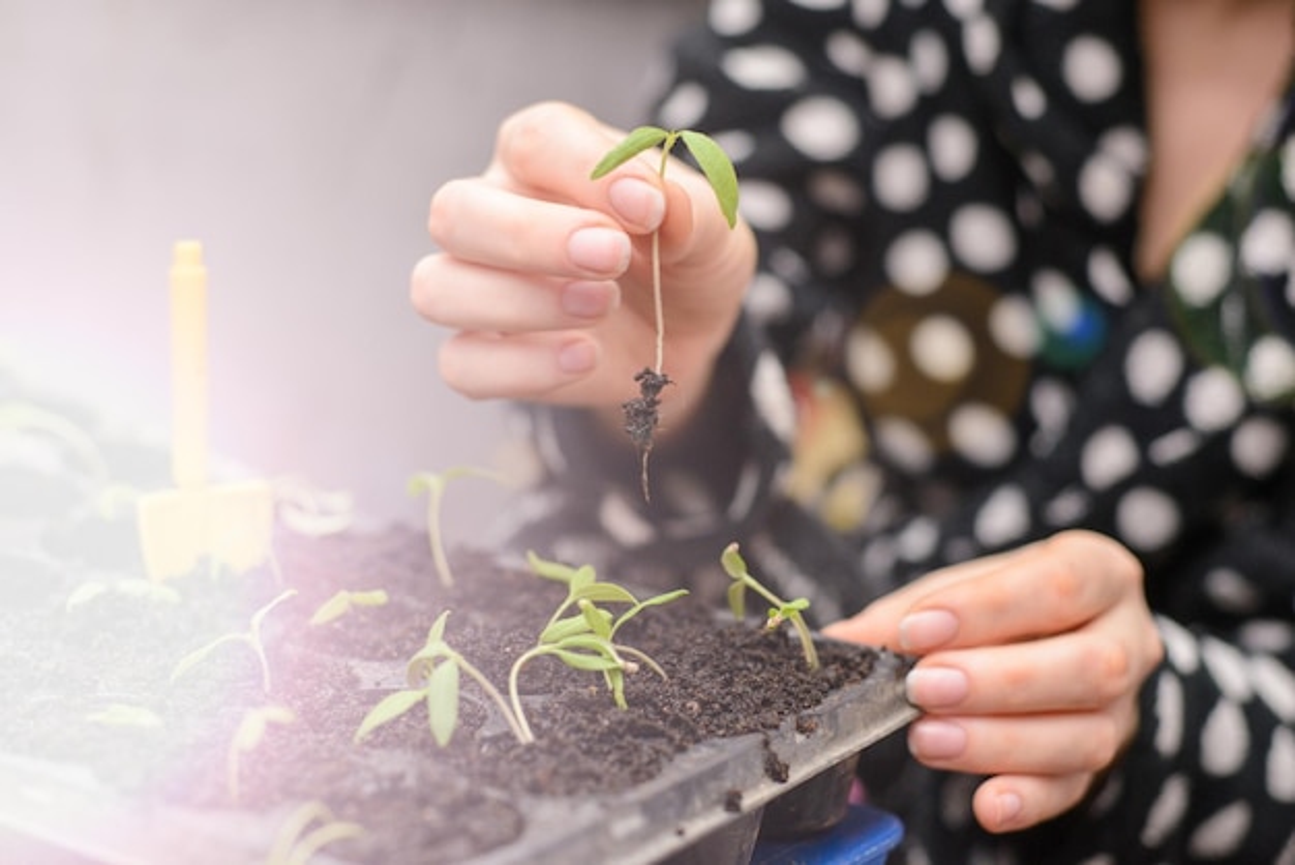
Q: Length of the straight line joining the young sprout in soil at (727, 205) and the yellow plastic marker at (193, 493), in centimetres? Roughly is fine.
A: Close to 18cm.
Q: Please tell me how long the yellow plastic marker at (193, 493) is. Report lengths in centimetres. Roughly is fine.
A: Around 9cm, longest side.
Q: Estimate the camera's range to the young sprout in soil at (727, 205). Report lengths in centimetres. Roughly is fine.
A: 51cm, roughly.
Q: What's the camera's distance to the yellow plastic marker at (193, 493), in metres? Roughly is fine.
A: About 0.58m from the camera.
